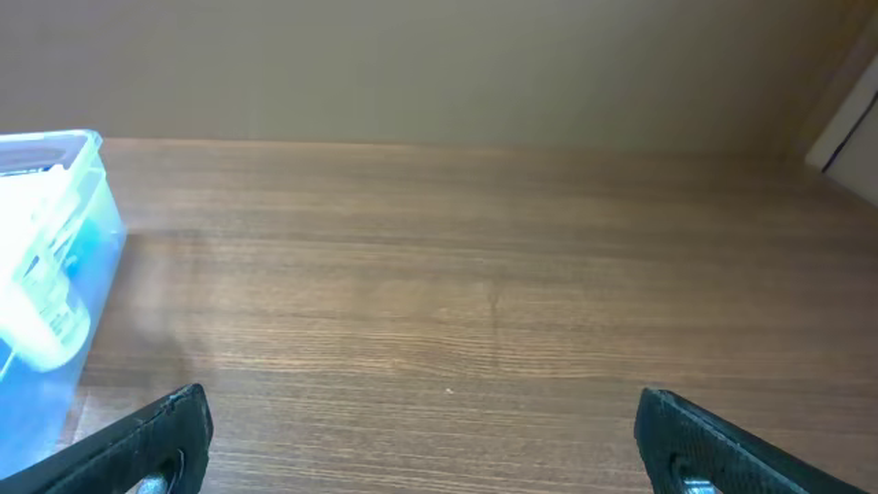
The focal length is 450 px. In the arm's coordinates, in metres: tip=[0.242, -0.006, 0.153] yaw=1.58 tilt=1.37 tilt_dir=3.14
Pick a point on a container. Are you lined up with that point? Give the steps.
Container: at (62, 228)
Where the gripper would land, going straight down: below the picture
Gap right in the picture ≈ -0.224 m
Gap up in the picture ≈ 0.166 m
Picture right, in the arm's axes = (cos(yaw), sin(yaw)) = (cos(1.58), sin(1.58)) = (-0.009, 1.000)
Picture up, in the arm's axes = (-sin(yaw), cos(yaw)) = (-1.000, -0.009)
Move = gap right × picture right + gap up × picture up = -0.224 × (-0.009, 1.000) + 0.166 × (-1.000, -0.009) = (-0.164, -0.225) m
Target = tip + move = (0.242, -0.006) + (-0.164, -0.225) = (0.078, -0.231) m
Length of the move = √((-0.164)² + (-0.225)²) = 0.278 m
Lined up (within 0.02 m)? 0.278 ≥ 0.02, so no
